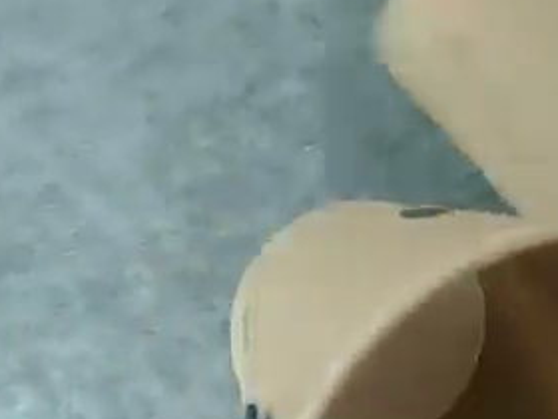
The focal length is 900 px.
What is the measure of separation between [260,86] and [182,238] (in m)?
0.048

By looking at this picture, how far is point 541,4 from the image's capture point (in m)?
0.196

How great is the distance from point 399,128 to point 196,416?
100mm

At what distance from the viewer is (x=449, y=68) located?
0.685 ft

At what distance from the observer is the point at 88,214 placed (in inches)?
10.50

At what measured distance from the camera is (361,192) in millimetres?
248

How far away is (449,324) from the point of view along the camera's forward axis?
0.200m

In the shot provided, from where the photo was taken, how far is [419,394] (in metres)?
0.201

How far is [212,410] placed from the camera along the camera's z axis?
25.8cm

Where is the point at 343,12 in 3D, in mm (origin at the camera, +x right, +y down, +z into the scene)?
(17, -51, 241)

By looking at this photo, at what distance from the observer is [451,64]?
0.208 m

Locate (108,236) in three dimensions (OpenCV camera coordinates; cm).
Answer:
(-4.9, 0.8, 26.6)

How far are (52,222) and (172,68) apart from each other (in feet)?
0.190

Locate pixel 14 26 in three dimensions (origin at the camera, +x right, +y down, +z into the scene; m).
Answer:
(-0.074, -0.051, 0.266)

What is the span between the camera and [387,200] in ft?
0.809
